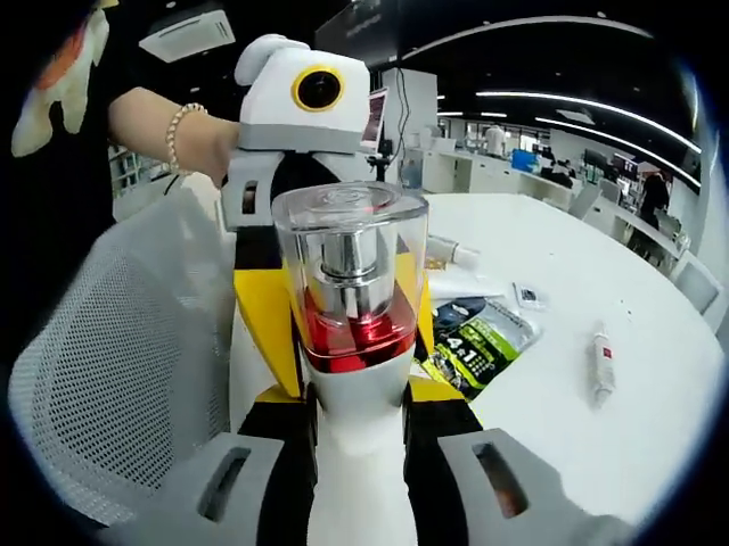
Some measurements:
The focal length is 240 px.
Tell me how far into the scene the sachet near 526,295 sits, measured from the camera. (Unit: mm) 296
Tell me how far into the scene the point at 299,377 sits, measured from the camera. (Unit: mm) 85
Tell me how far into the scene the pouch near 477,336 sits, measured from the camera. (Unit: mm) 235
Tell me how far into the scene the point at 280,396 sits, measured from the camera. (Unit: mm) 84
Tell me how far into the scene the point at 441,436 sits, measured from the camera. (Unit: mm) 61
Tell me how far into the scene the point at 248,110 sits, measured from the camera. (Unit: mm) 94
